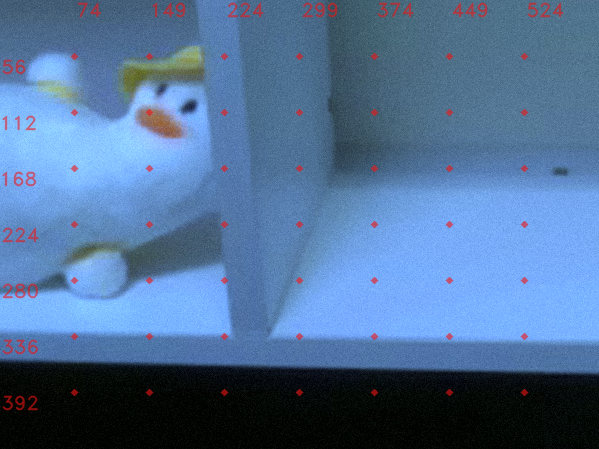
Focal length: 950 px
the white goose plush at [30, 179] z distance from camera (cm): 34
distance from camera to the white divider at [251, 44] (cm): 30
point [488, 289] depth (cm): 34
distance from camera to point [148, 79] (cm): 36
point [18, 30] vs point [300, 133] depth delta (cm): 9
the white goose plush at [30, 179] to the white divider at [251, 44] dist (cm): 10
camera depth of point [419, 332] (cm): 32
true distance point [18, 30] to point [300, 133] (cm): 17
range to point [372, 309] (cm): 34
